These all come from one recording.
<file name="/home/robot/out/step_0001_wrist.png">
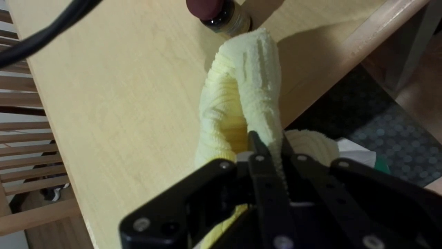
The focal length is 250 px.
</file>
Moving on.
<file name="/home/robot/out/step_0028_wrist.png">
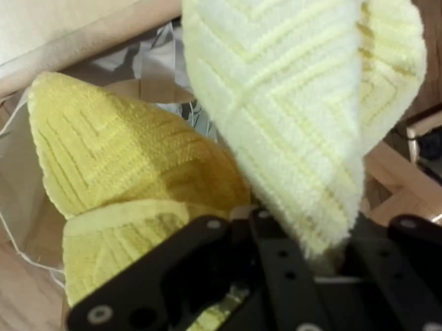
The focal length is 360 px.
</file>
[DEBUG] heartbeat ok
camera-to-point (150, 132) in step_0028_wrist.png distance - 6.6 inches
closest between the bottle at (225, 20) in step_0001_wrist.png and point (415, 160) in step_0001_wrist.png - the bottle at (225, 20) in step_0001_wrist.png
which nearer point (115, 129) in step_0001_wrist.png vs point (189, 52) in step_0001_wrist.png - point (189, 52) in step_0001_wrist.png
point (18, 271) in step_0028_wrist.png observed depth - 50.9 inches
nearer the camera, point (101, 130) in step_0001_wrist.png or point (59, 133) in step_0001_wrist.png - point (101, 130) in step_0001_wrist.png
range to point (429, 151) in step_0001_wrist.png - 19.3 inches
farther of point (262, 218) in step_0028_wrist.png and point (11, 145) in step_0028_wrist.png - point (11, 145) in step_0028_wrist.png
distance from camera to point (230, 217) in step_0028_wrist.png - 5.4 inches
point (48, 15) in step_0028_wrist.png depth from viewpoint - 12.3 inches
